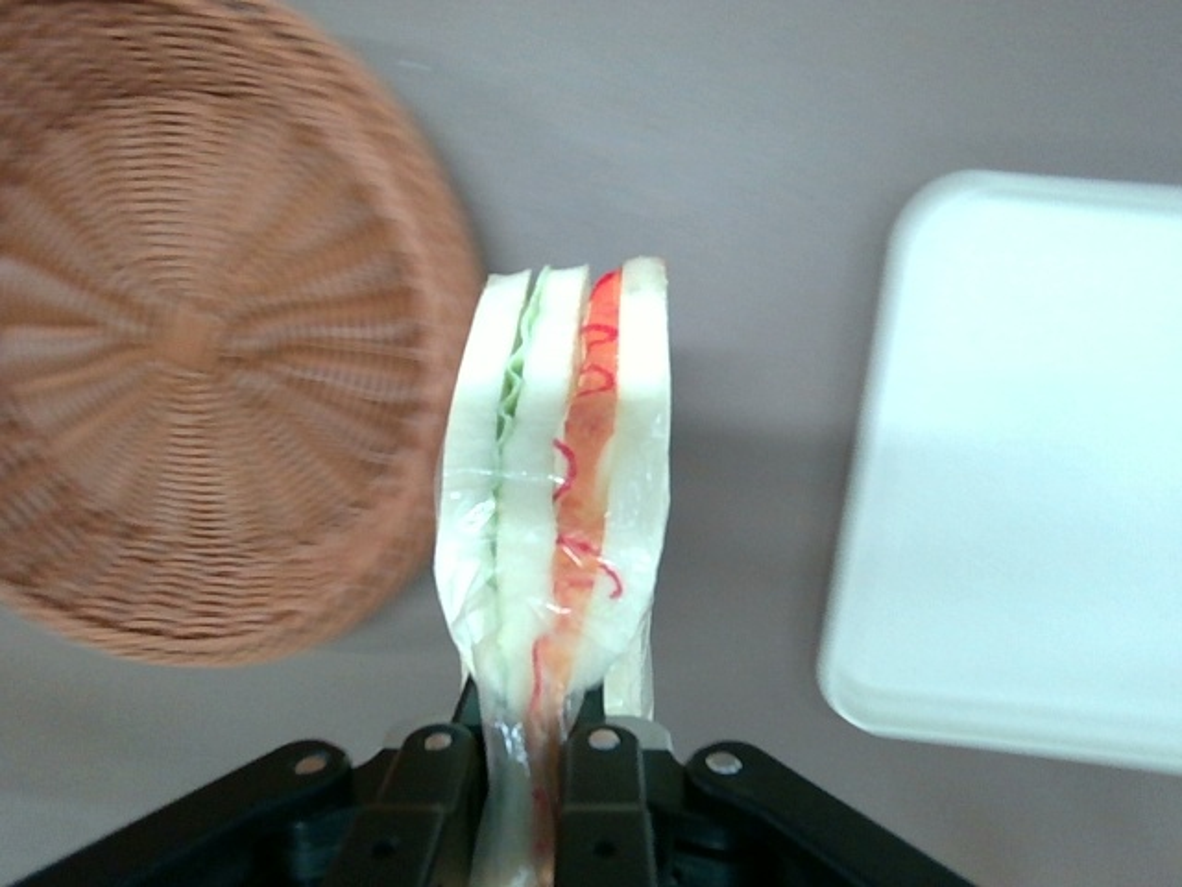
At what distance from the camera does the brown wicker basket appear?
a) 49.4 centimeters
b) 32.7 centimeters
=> b
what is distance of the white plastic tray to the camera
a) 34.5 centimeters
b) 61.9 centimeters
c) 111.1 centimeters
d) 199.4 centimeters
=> a
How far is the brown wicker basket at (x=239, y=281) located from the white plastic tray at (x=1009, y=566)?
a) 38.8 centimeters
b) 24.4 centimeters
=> a
